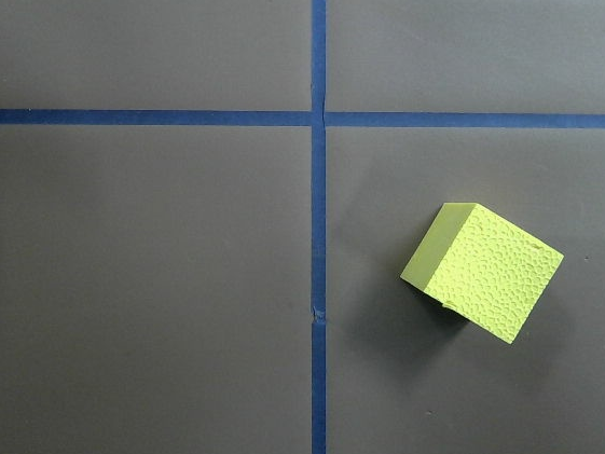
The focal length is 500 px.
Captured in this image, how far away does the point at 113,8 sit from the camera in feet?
1.077

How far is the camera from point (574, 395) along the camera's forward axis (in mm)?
355

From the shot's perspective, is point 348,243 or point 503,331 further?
point 348,243

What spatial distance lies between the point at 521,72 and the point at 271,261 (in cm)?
21.6

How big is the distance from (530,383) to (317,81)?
10.16 inches

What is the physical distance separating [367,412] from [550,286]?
15.6 centimetres

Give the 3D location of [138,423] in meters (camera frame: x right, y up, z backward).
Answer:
(-0.111, -0.132, -0.341)

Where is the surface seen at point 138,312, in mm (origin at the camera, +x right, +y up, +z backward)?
(-110, -57, -338)

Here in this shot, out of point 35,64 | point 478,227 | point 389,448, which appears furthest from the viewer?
point 389,448

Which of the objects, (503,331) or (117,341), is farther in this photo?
(117,341)

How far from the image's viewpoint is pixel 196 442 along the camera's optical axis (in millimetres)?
343

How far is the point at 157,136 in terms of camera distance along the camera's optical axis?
333 millimetres

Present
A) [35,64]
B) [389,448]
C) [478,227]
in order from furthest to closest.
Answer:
[389,448]
[35,64]
[478,227]

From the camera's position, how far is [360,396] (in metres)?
0.348

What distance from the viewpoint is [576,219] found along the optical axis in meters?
0.350

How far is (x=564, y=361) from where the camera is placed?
354 mm

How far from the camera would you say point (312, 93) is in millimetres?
337

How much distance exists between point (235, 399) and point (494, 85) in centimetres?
27.9

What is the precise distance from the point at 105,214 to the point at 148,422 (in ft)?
0.469

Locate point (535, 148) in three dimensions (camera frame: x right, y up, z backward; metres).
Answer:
(0.162, 0.055, -0.347)

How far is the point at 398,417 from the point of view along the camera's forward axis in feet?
1.147

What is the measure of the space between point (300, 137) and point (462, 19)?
0.450ft

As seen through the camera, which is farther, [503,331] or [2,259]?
[2,259]
